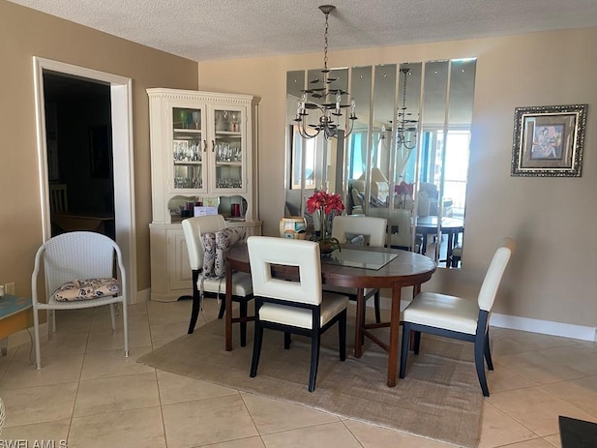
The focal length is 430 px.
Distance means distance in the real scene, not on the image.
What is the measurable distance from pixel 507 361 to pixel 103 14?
3925 mm

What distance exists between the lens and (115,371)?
2.83 m

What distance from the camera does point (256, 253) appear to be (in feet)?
8.42

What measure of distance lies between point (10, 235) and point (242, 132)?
7.42 feet

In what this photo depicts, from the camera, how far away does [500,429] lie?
224cm

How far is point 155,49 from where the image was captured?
422 centimetres

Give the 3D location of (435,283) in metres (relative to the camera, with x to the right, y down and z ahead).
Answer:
(1.30, 0.56, 4.02)

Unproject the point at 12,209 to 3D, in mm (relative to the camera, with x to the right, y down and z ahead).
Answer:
(-2048, -104, 3086)

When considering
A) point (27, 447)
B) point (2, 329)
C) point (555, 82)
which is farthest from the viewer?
point (555, 82)

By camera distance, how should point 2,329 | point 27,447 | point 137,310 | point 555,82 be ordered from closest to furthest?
1. point 27,447
2. point 2,329
3. point 555,82
4. point 137,310

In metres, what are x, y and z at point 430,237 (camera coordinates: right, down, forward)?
(1.23, 0.13, 3.99)

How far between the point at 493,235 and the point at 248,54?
2.98 metres

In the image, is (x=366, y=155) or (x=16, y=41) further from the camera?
(x=366, y=155)

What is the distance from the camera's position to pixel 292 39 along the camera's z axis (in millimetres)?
3809

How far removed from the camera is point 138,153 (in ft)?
13.6

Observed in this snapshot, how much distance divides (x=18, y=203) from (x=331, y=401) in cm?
259

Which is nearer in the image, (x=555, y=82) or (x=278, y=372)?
(x=278, y=372)

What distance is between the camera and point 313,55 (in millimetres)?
4282

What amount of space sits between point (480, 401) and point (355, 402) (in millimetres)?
735

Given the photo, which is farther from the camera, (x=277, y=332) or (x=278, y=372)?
(x=277, y=332)

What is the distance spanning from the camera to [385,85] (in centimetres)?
402

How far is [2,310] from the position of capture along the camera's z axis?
2712 mm

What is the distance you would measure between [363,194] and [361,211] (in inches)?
7.0
